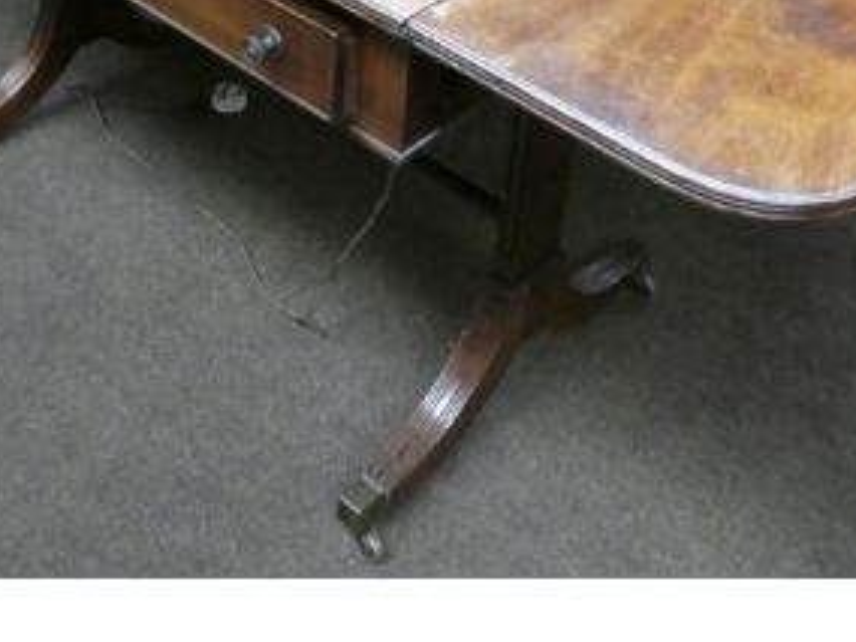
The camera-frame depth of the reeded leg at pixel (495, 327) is 2.06 m.
